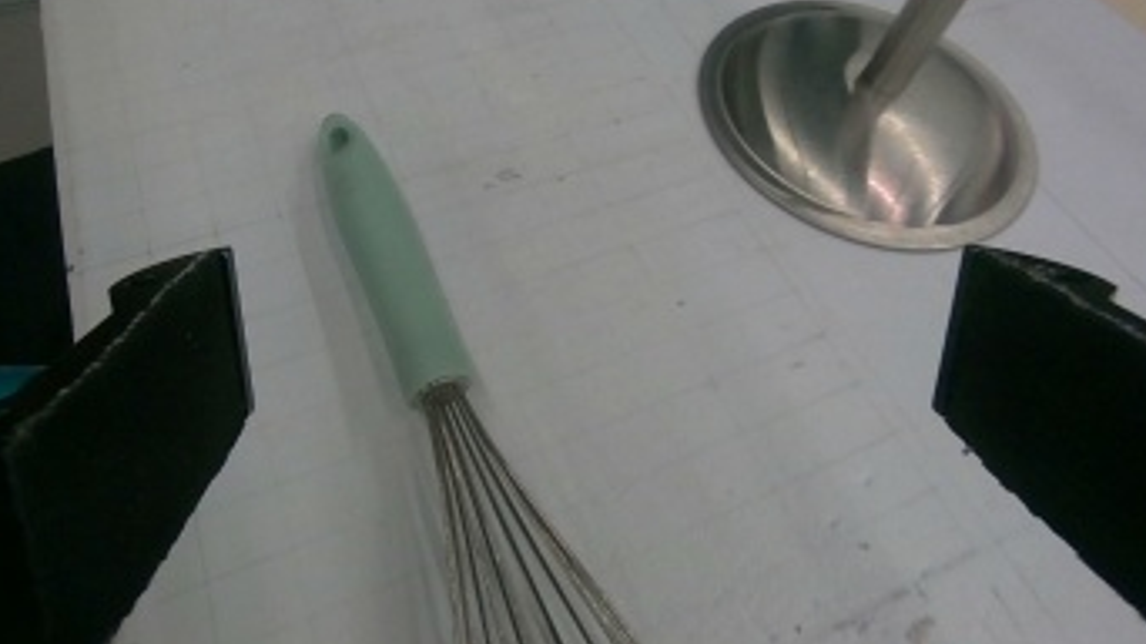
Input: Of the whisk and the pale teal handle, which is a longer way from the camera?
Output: pale teal handle
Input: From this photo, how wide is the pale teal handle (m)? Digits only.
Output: 0.025
